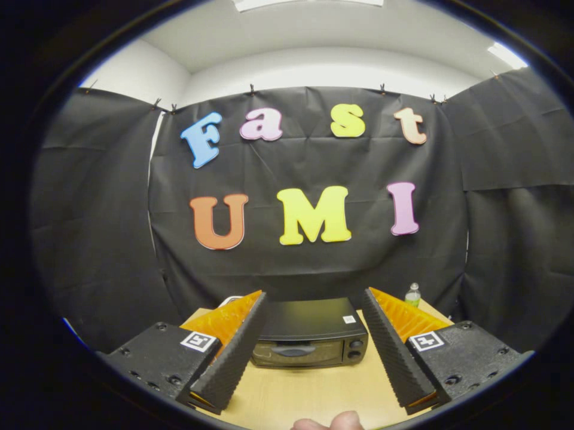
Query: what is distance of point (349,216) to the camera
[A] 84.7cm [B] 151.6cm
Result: A
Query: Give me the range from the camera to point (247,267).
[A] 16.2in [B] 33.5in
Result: B
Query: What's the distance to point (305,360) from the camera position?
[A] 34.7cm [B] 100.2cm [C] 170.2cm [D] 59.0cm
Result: A
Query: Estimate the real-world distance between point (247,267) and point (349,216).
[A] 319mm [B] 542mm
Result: B
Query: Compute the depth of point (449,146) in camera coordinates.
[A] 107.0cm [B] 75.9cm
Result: B
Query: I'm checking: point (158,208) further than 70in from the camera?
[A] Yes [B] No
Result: B
